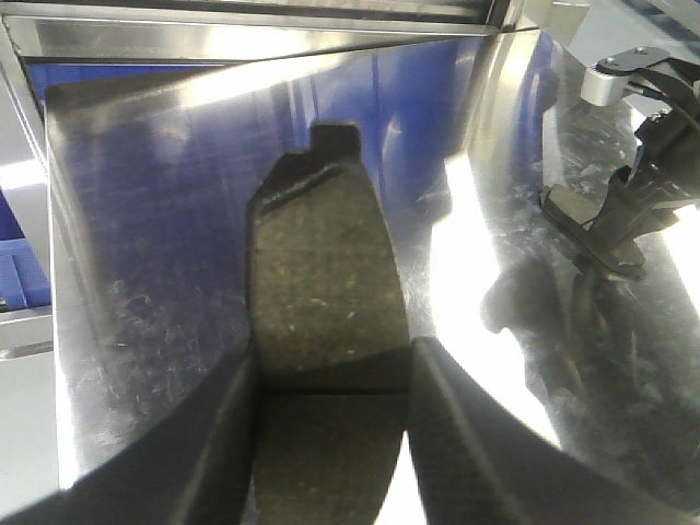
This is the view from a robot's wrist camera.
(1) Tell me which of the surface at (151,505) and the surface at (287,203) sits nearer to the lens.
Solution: The surface at (151,505).
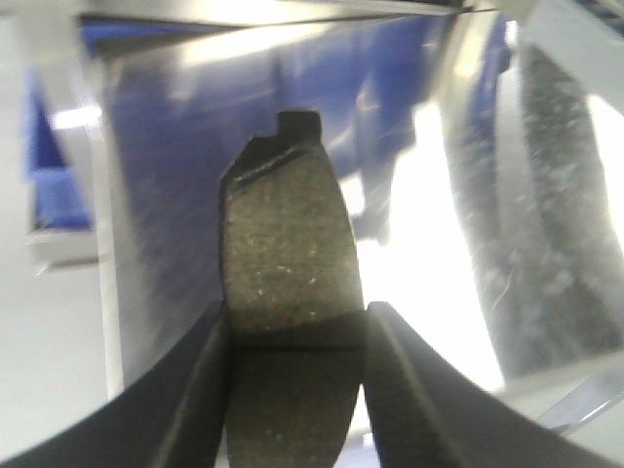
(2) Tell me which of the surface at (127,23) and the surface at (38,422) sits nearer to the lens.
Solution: The surface at (127,23).
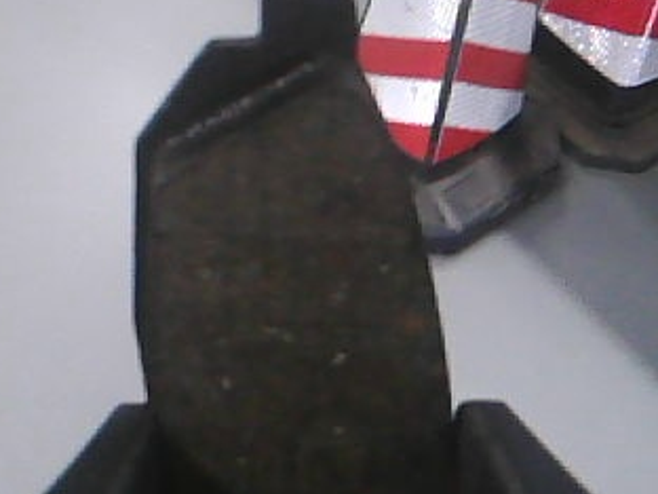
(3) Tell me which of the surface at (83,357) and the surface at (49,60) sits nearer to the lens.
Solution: The surface at (83,357).
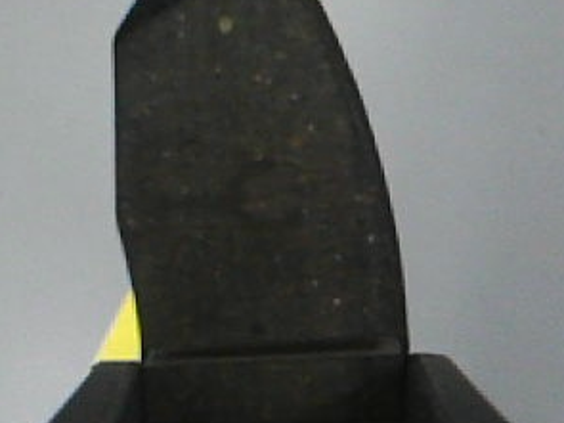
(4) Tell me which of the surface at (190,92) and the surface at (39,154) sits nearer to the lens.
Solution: The surface at (190,92).
